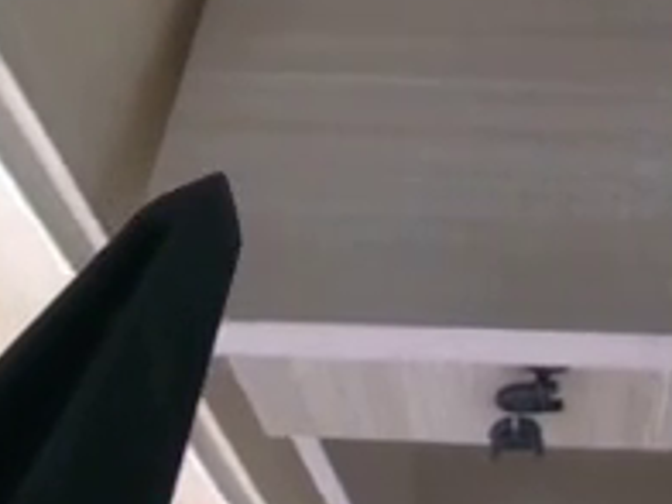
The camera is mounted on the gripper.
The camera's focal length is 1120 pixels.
point [440, 361] distance from viewpoint - 48 centimetres
distance from camera to point [581, 5] - 55 centimetres
viewer distance to point [636, 437] - 55 centimetres
point [560, 279] distance from viewpoint - 46 centimetres
camera distance difference point [396, 492] vs point [492, 197] - 41 centimetres
point [358, 12] camera depth - 56 centimetres
